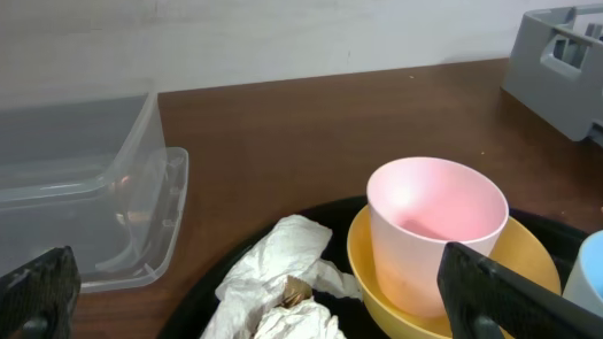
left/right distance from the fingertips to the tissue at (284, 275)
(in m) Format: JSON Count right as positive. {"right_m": 0.016}
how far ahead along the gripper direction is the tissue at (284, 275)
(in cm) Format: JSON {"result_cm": 12.4}
